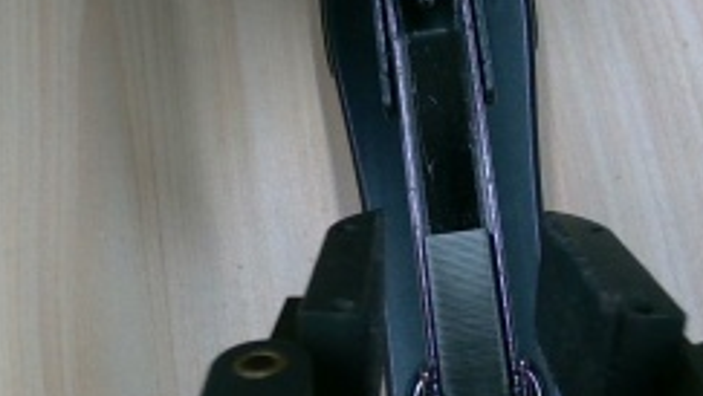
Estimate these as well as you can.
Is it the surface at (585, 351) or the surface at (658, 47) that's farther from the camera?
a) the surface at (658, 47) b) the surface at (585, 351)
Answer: a)
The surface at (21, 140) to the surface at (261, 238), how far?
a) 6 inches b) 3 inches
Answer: b)
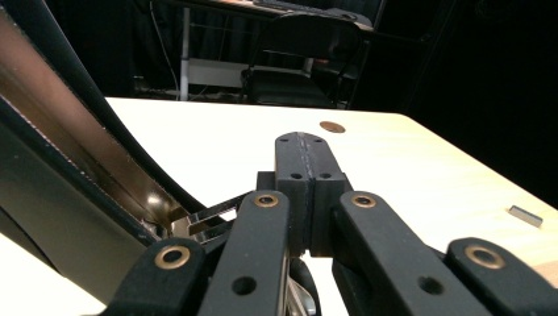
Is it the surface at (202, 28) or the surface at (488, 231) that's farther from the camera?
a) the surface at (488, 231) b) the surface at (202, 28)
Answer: b)
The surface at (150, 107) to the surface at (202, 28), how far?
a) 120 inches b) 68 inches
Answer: b)
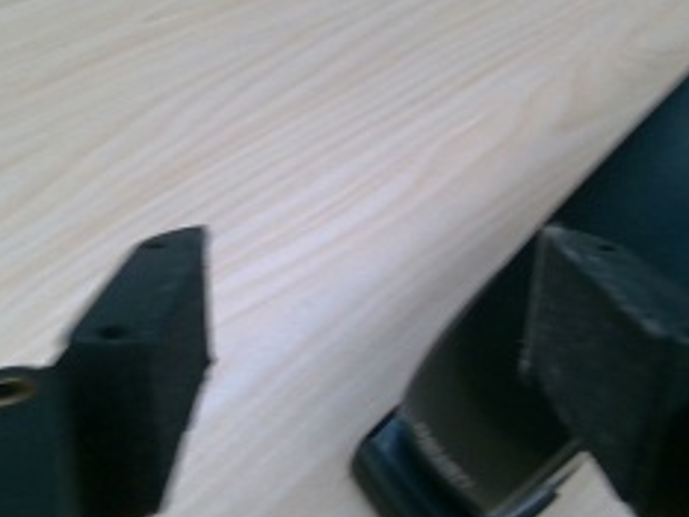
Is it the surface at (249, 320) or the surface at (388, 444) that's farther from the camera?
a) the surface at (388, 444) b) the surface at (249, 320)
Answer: b)
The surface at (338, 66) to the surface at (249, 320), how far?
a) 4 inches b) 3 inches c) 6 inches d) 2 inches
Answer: c)
